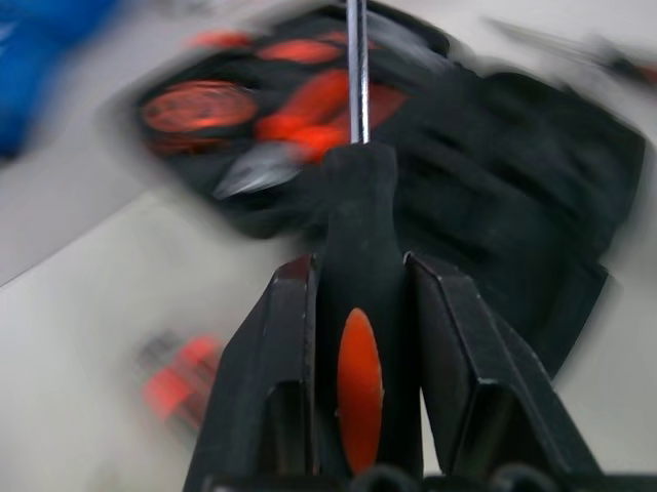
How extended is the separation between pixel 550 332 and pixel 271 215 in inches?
5.74

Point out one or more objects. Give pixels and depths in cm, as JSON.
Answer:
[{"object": "black-and-orange screwdriver", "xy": [356, 297], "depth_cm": 8.1}]

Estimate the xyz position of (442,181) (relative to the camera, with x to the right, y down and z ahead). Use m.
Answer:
(0.060, -0.035, 0.211)

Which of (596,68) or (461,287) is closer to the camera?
(461,287)

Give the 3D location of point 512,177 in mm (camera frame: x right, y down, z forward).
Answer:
(100, -39, 218)

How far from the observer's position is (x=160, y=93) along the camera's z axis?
0.822 ft

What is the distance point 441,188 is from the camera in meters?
0.210

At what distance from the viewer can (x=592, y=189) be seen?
0.221 metres

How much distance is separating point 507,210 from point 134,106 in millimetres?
225

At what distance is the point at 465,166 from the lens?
0.215 metres

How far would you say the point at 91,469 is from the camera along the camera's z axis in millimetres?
146

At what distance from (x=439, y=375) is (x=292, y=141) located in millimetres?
193

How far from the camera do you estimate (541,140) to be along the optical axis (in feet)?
0.767

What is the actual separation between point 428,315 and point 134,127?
22.5cm

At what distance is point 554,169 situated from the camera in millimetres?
223

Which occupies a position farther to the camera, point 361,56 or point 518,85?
point 518,85

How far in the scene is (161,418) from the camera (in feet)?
0.511

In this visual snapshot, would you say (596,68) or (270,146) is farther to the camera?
(596,68)
